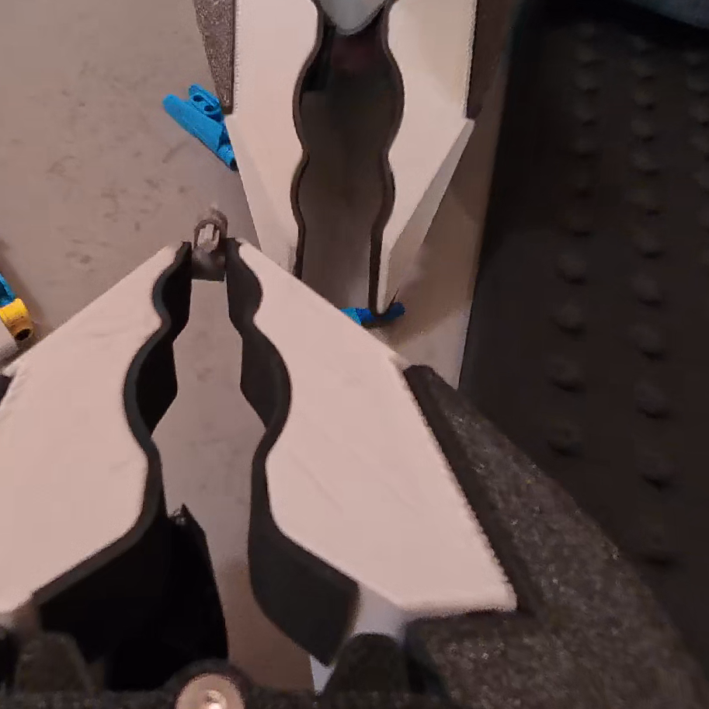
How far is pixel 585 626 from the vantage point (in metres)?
0.071

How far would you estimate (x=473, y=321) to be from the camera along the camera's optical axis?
22.6 cm

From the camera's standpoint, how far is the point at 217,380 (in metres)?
0.199

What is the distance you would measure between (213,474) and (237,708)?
0.134m

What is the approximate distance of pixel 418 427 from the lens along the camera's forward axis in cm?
9.0

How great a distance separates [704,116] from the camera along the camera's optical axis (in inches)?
11.52

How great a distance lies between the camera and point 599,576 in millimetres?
76

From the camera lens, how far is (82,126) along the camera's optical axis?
24.0 cm

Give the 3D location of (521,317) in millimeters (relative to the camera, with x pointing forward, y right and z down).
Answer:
(218, 49, -13)

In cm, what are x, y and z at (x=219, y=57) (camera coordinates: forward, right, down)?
(17.8, -4.2, -9.0)

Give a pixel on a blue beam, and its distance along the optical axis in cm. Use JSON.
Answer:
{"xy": [199, 119], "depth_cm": 24.0}

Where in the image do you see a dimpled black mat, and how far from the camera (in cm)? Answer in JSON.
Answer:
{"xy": [643, 369], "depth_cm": 21.5}

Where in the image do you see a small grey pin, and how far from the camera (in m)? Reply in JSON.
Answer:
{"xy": [209, 236], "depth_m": 0.136}

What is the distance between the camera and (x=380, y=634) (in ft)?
0.223
